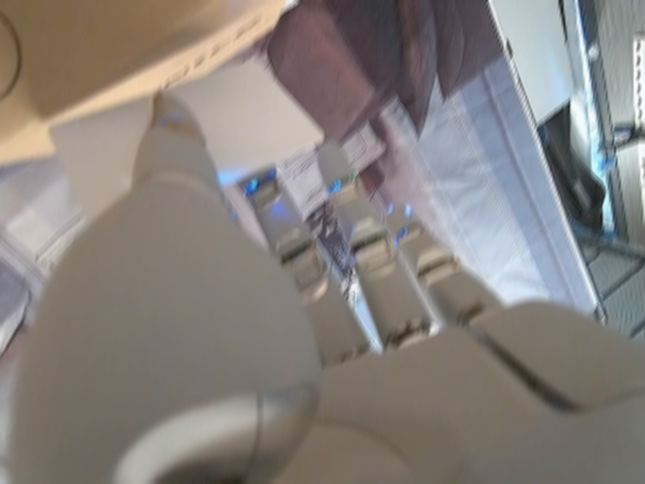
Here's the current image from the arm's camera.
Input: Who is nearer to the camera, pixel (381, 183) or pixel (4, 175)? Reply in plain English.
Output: Pixel (4, 175) sits closer.
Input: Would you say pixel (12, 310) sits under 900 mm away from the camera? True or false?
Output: true
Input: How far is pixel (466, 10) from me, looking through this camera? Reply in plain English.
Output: About 597 mm from the camera.
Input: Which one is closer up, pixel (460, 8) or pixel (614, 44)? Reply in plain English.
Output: Pixel (460, 8) sits closer.
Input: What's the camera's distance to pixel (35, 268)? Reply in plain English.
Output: Roughly 480 mm.
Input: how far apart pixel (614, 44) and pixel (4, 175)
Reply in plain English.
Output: The distance is about 1873 mm.
